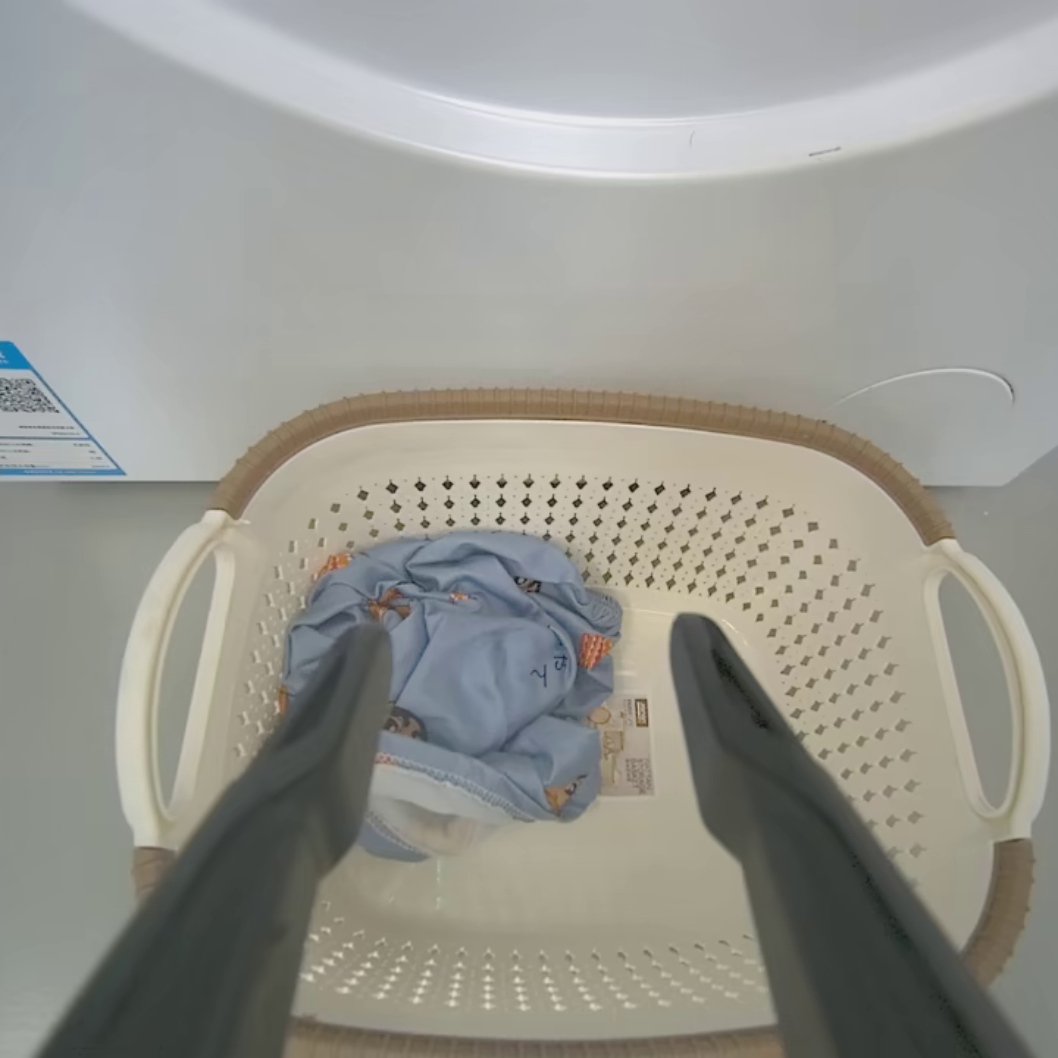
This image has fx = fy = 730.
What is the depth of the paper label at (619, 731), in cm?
34.0
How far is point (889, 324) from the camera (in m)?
0.291
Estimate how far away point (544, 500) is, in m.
0.330
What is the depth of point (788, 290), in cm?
26.9
